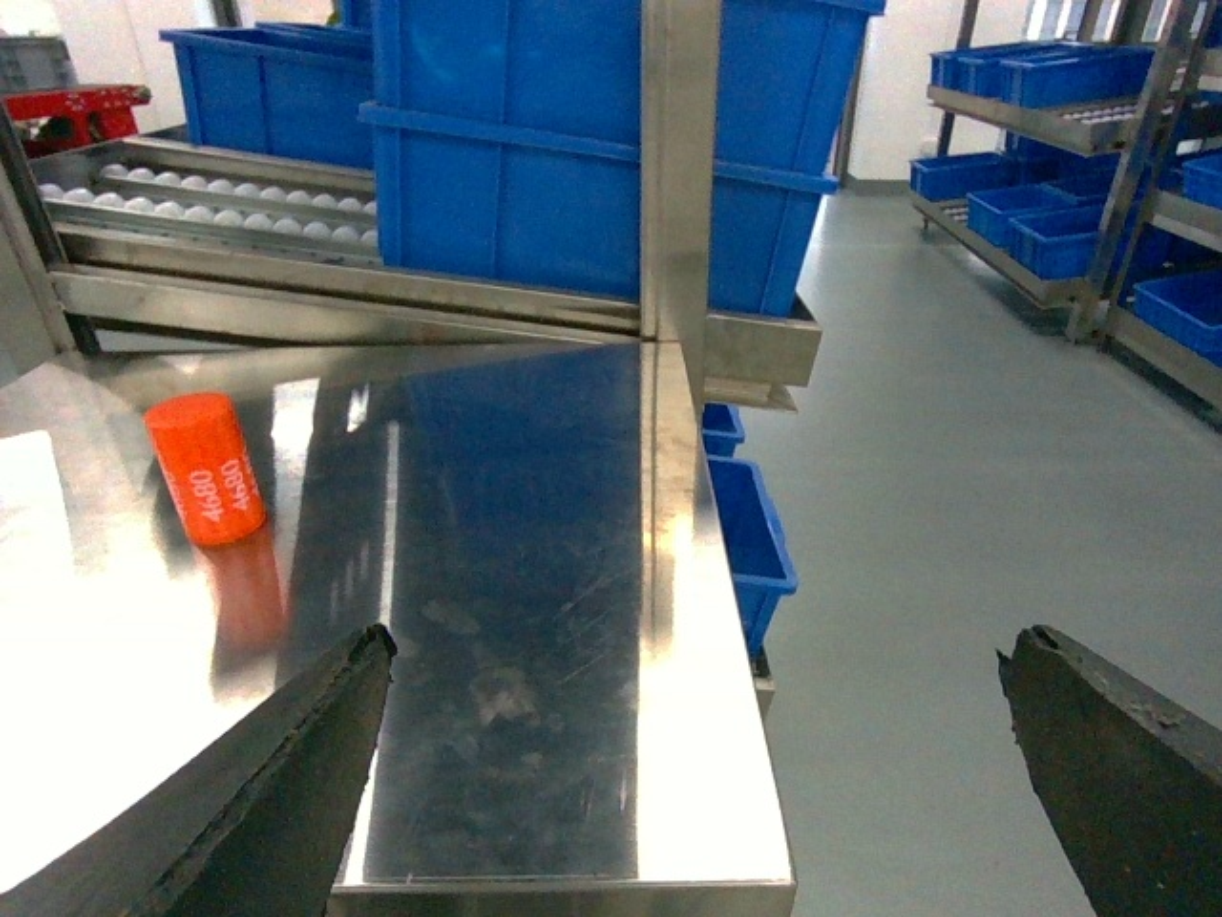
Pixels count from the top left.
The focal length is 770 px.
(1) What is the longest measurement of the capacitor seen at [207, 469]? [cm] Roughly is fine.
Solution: 9 centimeters.
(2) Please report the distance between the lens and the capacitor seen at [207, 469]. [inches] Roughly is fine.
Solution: 18 inches.
